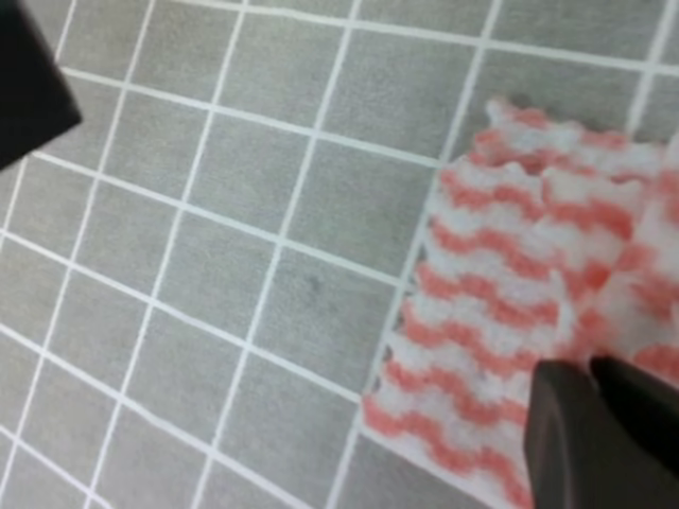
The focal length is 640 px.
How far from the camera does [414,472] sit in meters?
0.190

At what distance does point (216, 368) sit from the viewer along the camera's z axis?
229 mm

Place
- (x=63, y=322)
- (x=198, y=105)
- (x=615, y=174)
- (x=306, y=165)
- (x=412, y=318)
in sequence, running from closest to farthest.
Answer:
1. (x=615, y=174)
2. (x=412, y=318)
3. (x=306, y=165)
4. (x=198, y=105)
5. (x=63, y=322)

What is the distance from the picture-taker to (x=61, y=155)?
278 millimetres

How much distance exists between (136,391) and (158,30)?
142mm

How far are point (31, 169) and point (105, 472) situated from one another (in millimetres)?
135

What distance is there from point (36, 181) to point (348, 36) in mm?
154

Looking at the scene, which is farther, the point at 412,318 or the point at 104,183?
the point at 104,183

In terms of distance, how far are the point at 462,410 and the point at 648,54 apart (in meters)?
0.109

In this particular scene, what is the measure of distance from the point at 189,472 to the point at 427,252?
4.54 inches

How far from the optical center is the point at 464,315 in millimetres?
187

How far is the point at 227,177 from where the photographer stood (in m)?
0.236

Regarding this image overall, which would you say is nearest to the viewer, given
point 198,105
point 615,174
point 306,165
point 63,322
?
point 615,174

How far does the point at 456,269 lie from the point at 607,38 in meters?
0.075

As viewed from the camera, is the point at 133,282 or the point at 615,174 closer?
the point at 615,174

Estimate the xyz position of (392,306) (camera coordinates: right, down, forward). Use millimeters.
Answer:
(20, 11, 201)

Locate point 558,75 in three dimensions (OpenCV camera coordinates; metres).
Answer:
(0.065, -0.056, 0.184)

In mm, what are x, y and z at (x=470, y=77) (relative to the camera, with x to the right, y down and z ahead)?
(43, -59, 197)

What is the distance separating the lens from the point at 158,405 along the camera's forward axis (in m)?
0.240

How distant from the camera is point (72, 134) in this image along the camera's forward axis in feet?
0.904

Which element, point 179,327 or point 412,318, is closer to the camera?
point 412,318

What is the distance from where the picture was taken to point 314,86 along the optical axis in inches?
8.75

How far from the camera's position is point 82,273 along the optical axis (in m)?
0.265
